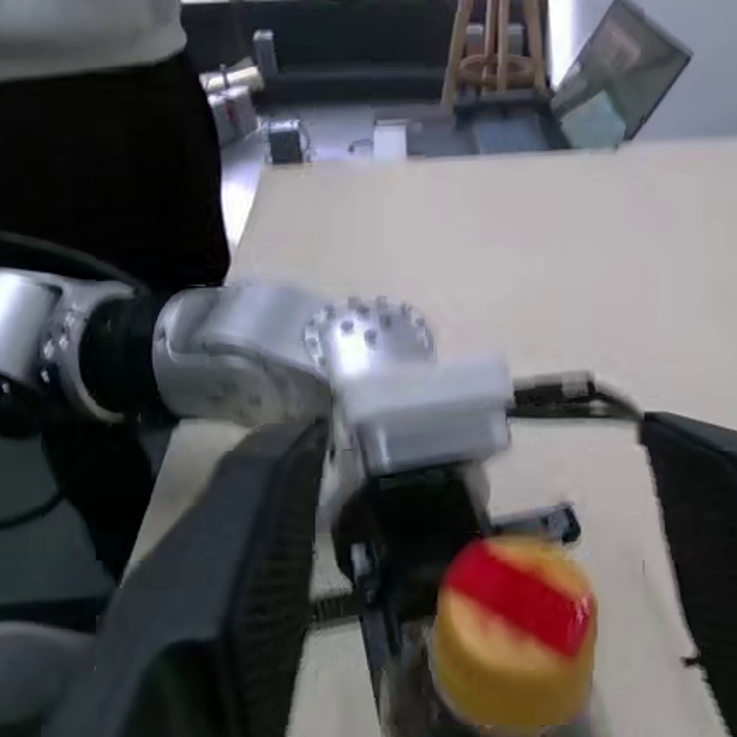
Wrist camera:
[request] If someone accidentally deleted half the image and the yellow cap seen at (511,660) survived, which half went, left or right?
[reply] left
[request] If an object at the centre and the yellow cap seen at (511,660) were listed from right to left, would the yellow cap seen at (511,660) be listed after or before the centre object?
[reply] before
